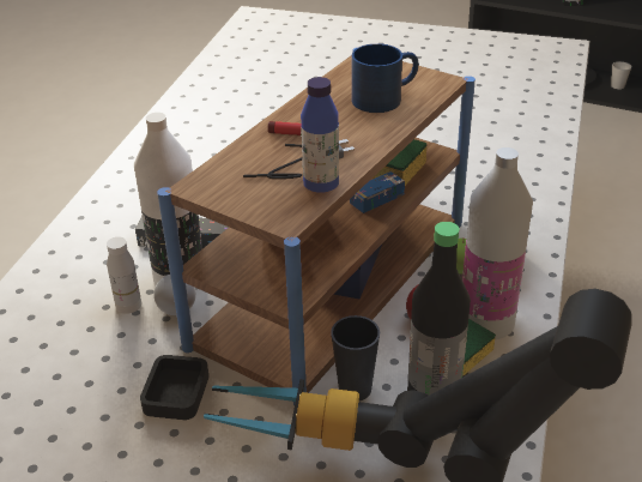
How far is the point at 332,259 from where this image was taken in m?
1.298

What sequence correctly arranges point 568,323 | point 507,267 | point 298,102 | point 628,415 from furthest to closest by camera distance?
point 628,415, point 298,102, point 507,267, point 568,323

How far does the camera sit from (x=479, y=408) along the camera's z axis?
992mm

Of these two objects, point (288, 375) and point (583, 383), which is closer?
point (583, 383)

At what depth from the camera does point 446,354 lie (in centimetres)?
119.0

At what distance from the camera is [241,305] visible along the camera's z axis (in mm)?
1242

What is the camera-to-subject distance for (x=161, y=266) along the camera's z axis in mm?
1446

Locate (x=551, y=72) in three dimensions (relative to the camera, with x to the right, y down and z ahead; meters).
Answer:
(0.535, -0.391, 2.075)

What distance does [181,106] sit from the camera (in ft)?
6.508

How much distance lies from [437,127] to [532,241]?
41.5 centimetres

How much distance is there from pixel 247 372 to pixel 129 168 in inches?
25.00

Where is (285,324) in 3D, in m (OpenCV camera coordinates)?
(-0.048, 0.112, 1.208)

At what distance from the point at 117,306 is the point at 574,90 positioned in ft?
3.758

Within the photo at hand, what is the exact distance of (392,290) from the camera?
4.769 feet

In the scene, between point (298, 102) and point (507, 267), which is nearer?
point (507, 267)

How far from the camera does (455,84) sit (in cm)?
142.4

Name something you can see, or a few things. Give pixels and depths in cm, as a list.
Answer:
- bottle [438,318]: 115.1 cm
- box [379,192]: 138.3 cm

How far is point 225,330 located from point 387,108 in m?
0.421
